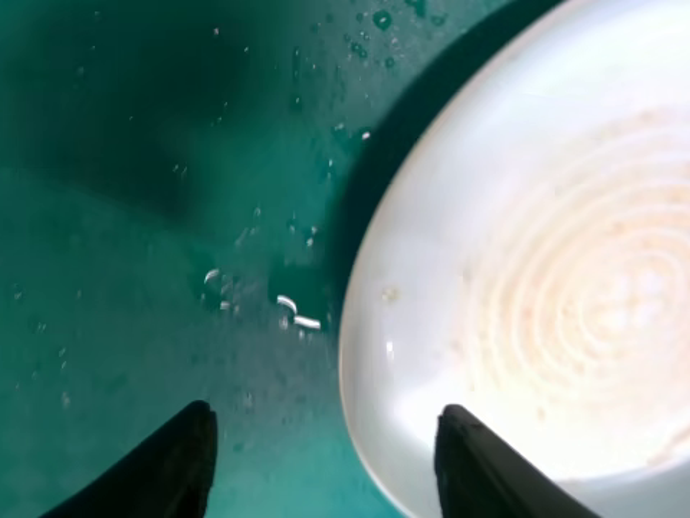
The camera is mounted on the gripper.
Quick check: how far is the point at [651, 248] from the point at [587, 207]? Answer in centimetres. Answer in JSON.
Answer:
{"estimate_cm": 2.7}
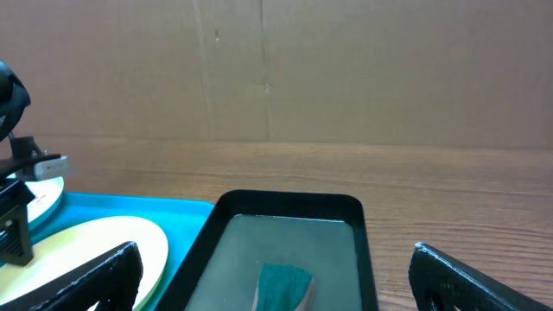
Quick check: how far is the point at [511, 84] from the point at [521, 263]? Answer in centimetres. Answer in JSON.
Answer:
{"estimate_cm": 36.3}
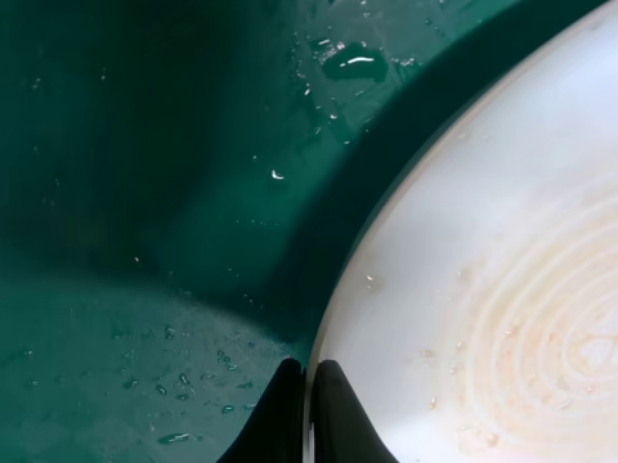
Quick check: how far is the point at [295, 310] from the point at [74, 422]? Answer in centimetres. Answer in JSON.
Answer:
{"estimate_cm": 6.4}
